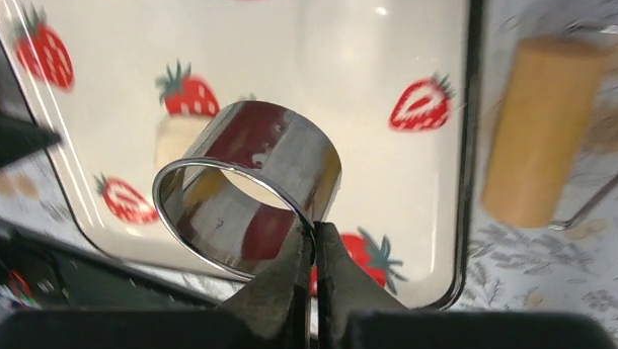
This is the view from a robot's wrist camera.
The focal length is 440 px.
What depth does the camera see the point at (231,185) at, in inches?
The depth is 7.0 in.

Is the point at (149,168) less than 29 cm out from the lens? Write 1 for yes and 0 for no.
0

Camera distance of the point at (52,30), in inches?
Around 13.3 in.

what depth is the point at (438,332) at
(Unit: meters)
Looks like 0.032 m.

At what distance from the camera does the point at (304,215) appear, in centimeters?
Approximately 13.3 cm.

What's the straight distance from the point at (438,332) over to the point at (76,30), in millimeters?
Around 369 mm.

